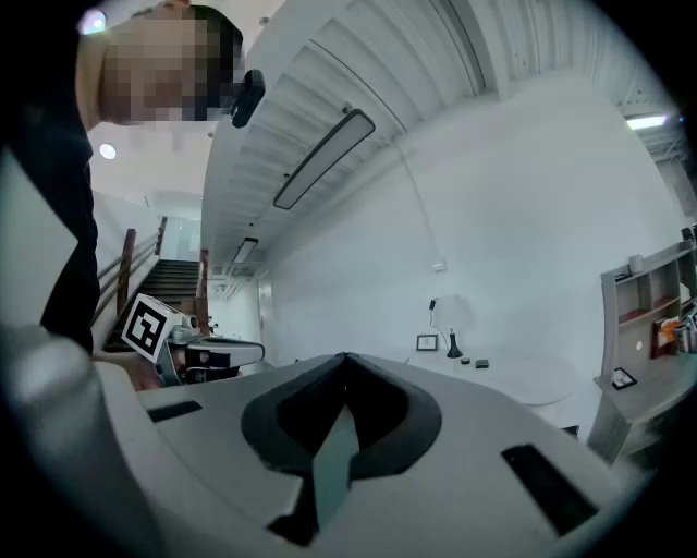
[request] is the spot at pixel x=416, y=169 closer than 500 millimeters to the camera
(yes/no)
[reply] No.
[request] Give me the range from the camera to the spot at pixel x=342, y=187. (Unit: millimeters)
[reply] 1780
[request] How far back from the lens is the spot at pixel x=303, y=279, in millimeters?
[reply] 2290
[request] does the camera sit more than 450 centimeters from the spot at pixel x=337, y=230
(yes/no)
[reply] No.
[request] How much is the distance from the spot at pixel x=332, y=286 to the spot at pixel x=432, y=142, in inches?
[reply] 66
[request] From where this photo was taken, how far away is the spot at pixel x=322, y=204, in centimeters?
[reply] 204
